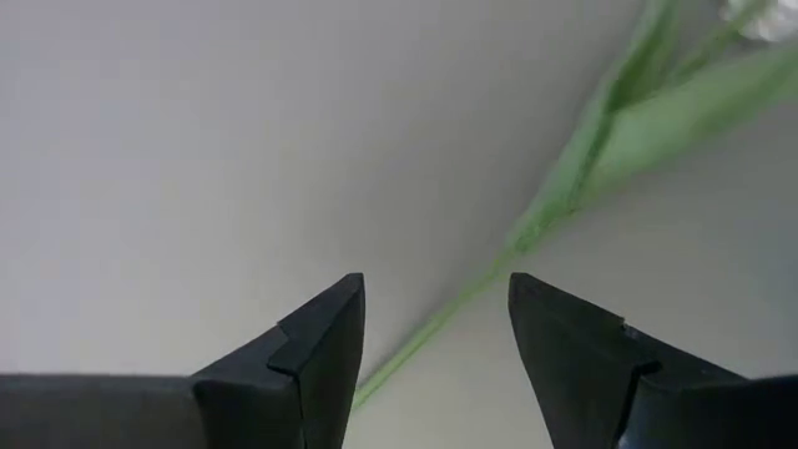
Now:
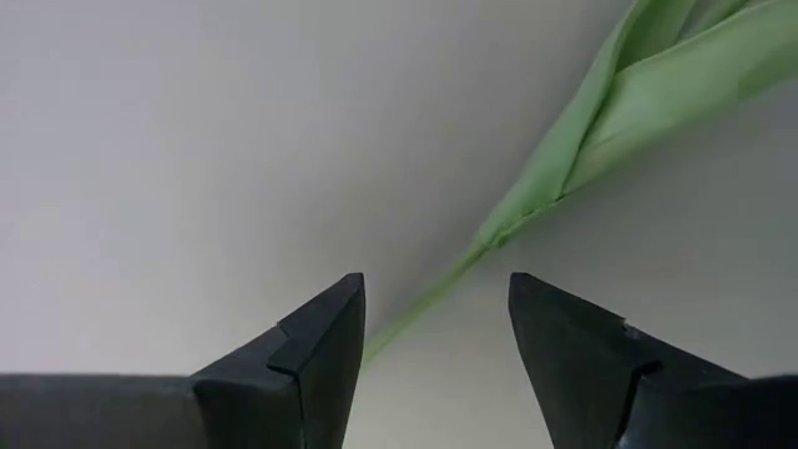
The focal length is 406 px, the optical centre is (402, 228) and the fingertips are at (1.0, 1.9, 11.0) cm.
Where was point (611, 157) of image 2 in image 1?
[612, 179]
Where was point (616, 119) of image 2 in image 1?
[611, 149]
